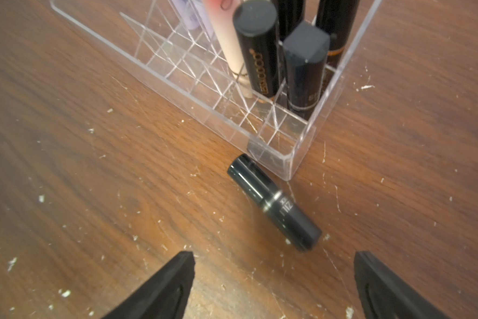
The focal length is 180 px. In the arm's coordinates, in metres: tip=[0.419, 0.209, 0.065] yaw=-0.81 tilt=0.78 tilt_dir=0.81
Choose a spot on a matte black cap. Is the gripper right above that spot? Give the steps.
Matte black cap: pixel (288, 218)
Where the gripper would land: (269, 247)
Gap right in the image ≈ 0.014 m
Gap up in the image ≈ 0.020 m
Image right, in the arm's axes = (cos(yaw), sin(yaw)) = (cos(-0.81), sin(-0.81)) = (0.689, -0.724)
Image up, in the arm's axes = (-sin(yaw), cos(yaw)) = (0.724, 0.689)
Move = gap right × image right + gap up × image up = 0.014 × (0.689, -0.724) + 0.020 × (0.724, 0.689) = (0.024, 0.004) m
Goal = tip + move = (0.419, 0.209) + (0.024, 0.004) = (0.443, 0.213) m
Distance to move = √(0.024² + 0.004²) = 0.024 m
Lined up (within 0.02 m)? 0.024 ≥ 0.02, so no
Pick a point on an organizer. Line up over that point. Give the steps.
Organizer: pixel (135, 26)
Where the gripper would land: (269, 247)
Gap right in the image ≈ -0.156 m
Gap up in the image ≈ 0.216 m
Image right, in the arm's axes = (cos(yaw), sin(yaw)) = (cos(-0.81), sin(-0.81)) = (0.689, -0.724)
Image up, in the arm's axes = (-sin(yaw), cos(yaw)) = (0.724, 0.689)
Move = gap right × image right + gap up × image up = -0.156 × (0.689, -0.724) + 0.216 × (0.724, 0.689) = (0.049, 0.262) m
Goal = tip + move = (0.419, 0.209) + (0.049, 0.262) = (0.468, 0.471) m
Distance to move = √(0.049² + 0.262²) = 0.267 m
Lined up to begin with (within 0.02 m)? 0.267 ≥ 0.02, so no
